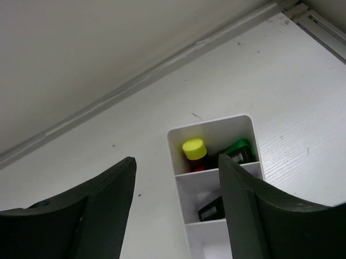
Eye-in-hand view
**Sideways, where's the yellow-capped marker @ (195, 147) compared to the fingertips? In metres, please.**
0.017 meters to the right

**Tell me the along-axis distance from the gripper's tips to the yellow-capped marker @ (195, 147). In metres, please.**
Approx. 0.074 meters

